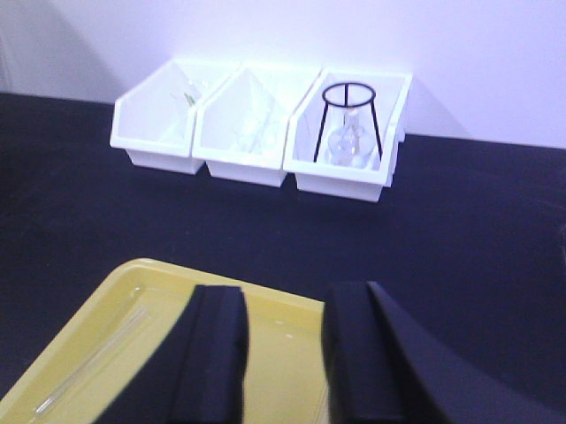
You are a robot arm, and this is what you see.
The scene depth at the surface at (485, 329) is forty-eight centimetres.
The distance from the camera to the surface at (75, 91) comes out to one hundred two centimetres.
From the viewpoint of this photo, the surface at (164, 196) is seventy-two centimetres away.
As for the surface at (190, 185) and the surface at (271, 259), the farther away is the surface at (190, 185).
Looking through the camera, the surface at (554, 61) is about sixty-five centimetres away.
The straight-line distance between the surface at (75, 91) and the surface at (554, 61) is ninety-six centimetres.
The picture puts the surface at (18, 208) at a depth of seventy-three centimetres.
